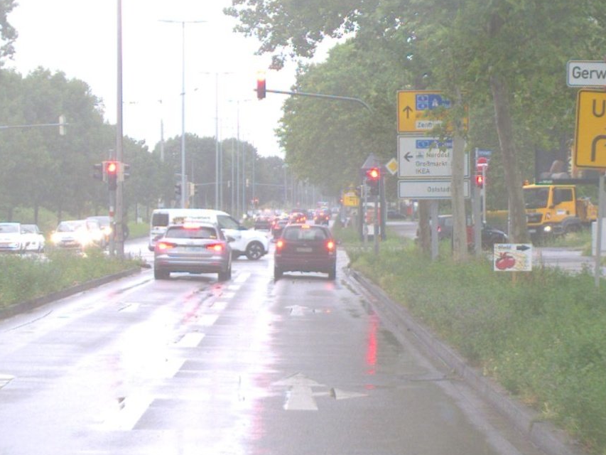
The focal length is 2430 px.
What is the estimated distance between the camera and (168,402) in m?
20.5

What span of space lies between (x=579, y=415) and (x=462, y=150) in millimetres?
48859

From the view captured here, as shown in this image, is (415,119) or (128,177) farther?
(128,177)

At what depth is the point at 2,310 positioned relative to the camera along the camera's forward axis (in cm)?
3409

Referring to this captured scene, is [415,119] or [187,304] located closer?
[187,304]

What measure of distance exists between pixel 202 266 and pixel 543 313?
34385 millimetres

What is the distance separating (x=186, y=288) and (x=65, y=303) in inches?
787

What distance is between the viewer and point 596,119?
22955 millimetres

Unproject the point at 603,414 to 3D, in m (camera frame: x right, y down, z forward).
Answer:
(1.86, 1.15, 15.04)

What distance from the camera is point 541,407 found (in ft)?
61.1

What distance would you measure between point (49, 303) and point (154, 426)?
21761mm

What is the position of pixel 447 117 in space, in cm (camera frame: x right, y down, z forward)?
(393, -295, 6592)

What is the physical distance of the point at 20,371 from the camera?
2383cm

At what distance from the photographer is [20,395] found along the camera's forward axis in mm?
20743

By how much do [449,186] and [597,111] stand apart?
141 ft

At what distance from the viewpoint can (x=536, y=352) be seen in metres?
21.7

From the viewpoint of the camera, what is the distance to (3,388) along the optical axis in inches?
853

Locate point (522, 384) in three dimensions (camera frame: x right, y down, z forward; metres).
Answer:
(1.82, 1.30, 20.20)

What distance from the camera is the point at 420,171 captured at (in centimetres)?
6603

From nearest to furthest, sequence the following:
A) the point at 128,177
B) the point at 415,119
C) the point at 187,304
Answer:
the point at 187,304 < the point at 415,119 < the point at 128,177

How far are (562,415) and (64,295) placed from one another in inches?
1005

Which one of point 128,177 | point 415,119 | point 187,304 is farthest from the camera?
point 128,177
